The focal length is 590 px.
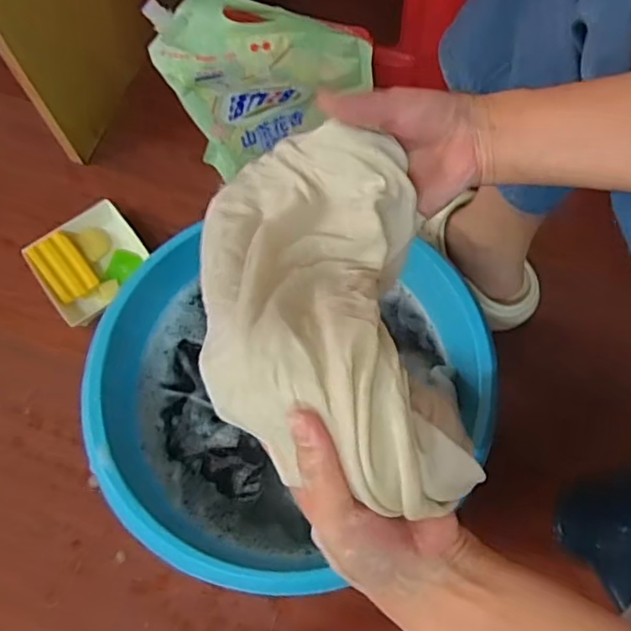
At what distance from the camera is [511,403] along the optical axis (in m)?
0.736

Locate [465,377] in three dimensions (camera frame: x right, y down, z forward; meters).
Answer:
(0.145, 0.060, 0.571)

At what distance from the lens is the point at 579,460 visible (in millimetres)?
695

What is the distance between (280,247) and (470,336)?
0.264 m

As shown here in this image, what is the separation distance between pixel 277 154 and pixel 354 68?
265mm

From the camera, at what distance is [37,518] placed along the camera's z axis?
0.641 meters

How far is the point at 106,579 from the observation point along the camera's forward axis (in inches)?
24.51

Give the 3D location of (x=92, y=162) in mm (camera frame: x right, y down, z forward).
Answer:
(-293, -202, 774)

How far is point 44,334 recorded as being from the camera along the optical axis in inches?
28.00

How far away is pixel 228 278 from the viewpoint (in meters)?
0.326

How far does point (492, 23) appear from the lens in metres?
0.461

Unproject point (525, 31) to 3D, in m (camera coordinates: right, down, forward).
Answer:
(0.152, -0.205, 0.425)

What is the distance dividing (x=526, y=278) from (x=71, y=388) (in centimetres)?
54.3

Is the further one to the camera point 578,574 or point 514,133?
point 578,574

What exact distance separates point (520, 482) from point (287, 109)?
51.2 cm

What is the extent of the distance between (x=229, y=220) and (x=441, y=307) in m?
0.283

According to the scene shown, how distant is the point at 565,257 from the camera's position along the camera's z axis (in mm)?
732

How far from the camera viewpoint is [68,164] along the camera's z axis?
0.770m

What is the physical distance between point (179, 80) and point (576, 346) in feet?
1.825

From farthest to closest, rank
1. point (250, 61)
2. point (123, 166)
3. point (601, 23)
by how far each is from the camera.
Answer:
point (123, 166) → point (250, 61) → point (601, 23)

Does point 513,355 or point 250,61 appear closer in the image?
point 250,61

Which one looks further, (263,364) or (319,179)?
(319,179)

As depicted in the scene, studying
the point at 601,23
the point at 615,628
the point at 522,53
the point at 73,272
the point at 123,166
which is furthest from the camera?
the point at 123,166
